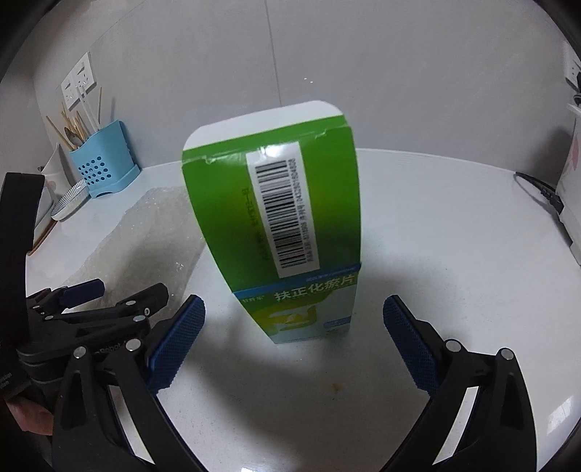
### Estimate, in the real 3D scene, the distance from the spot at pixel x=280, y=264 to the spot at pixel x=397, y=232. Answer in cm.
14.7cm

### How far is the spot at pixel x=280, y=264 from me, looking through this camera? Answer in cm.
7.1cm

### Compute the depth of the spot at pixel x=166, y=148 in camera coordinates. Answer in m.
0.345m

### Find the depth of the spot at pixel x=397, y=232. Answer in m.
0.183m

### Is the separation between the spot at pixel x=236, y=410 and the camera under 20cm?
Yes

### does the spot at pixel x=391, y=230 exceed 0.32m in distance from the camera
No

